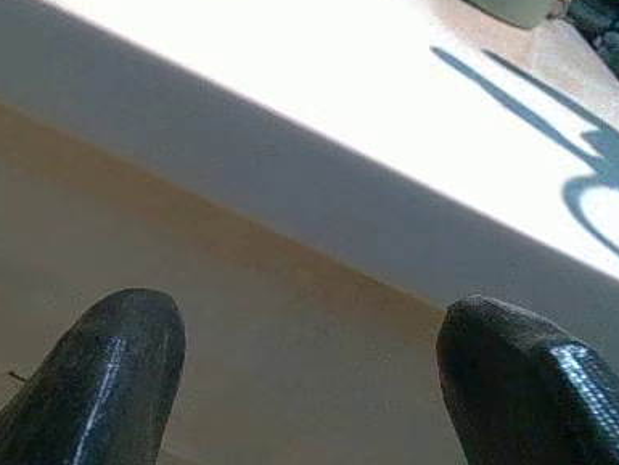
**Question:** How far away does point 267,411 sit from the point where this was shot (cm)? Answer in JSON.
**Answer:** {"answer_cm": 24.6}

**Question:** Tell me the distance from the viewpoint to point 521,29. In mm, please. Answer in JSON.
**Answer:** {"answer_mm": 454}

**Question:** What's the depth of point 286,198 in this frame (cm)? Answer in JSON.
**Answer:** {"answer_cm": 18.7}

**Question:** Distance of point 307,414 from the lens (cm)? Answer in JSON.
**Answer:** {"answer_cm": 24.4}

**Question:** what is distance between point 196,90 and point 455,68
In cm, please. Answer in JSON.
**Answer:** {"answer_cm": 15.3}

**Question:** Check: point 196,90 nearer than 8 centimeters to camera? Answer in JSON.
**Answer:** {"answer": false}

